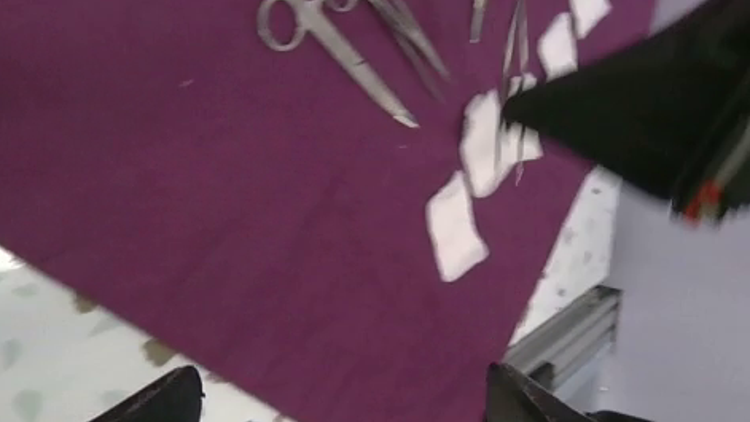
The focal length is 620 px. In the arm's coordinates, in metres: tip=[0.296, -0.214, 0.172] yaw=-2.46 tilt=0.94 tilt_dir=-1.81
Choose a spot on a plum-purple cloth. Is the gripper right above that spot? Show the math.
Plum-purple cloth: at (72, 86)
Spot straight below the gripper: (61, 239)
Gap right in the picture ≈ 0.012 m
Gap up in the picture ≈ 0.060 m
Picture right, in the arm's axes = (cos(yaw), sin(yaw)) = (cos(-2.46), sin(-2.46)) = (-0.777, -0.630)
Picture up, in the arm's axes = (-sin(yaw), cos(yaw)) = (0.630, -0.777)
Move = gap right · picture right + gap up · picture up = 0.012 · (-0.777, -0.630) + 0.060 · (0.630, -0.777) = (0.028, -0.054) m
New position = tip + move = (0.296, -0.214) + (0.028, -0.054) = (0.324, -0.268) m
Distance to move = √(0.028² + (-0.054)²) = 0.061 m
Lined up (within 0.02 m)? 0.061 ≥ 0.02, so no
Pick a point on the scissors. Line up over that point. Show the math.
Scissors: at (309, 16)
Spot straight below the gripper: (61, 239)
Gap right in the picture ≈ 0.138 m
Gap up in the picture ≈ 0.090 m
Picture right, in the arm's axes = (cos(yaw), sin(yaw)) = (cos(-2.46), sin(-2.46)) = (-0.777, -0.630)
Picture up, in the arm's axes = (-sin(yaw), cos(yaw)) = (0.630, -0.777)
Move = gap right · picture right + gap up · picture up = 0.138 · (-0.777, -0.630) + 0.090 · (0.630, -0.777) = (-0.051, -0.157) m
New position = tip + move = (0.296, -0.214) + (-0.051, -0.157) = (0.245, -0.371) m
Distance to move = √((-0.051)² + (-0.157)²) = 0.165 m
Already lined up (within 0.02 m)? 0.165 ≥ 0.02, so no
